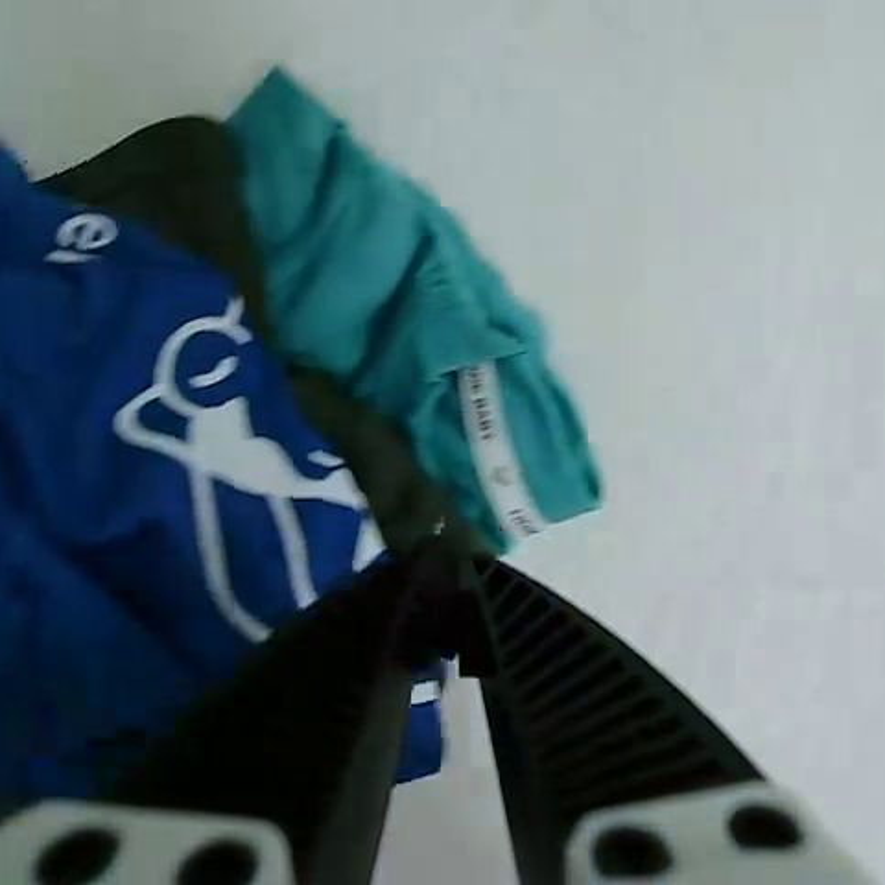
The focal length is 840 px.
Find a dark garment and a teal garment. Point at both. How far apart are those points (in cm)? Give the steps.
Dark garment: at (170, 176), depth ≈ 23.4 cm
Teal garment: at (382, 295), depth ≈ 23.5 cm
Gap across the image ≈ 6.7 cm
Depth gap = 23.5 − 23.4 = 0.1 cm
Total distance = √(gap across the image² + depth gap²) = √(6.7² + 0.1²) = 6.7 cm
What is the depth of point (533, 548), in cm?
25.3
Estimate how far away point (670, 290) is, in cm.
24.5
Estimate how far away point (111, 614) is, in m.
0.21
